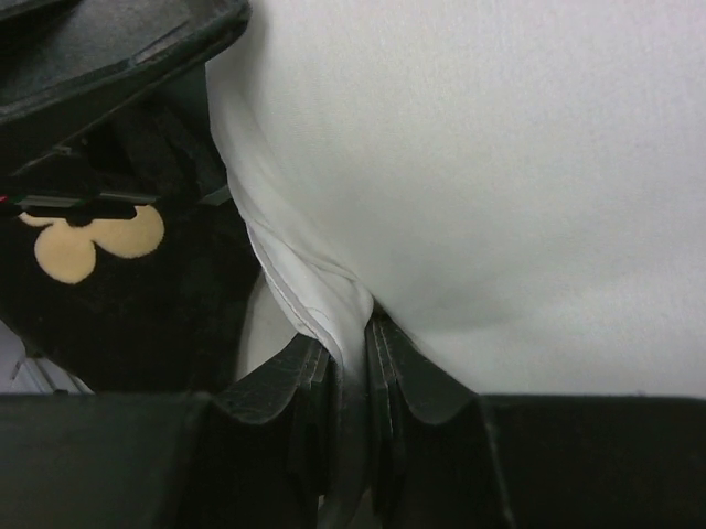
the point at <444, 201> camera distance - 12 cm
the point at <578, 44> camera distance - 10 cm
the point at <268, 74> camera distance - 12 cm
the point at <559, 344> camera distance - 12 cm
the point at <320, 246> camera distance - 13 cm
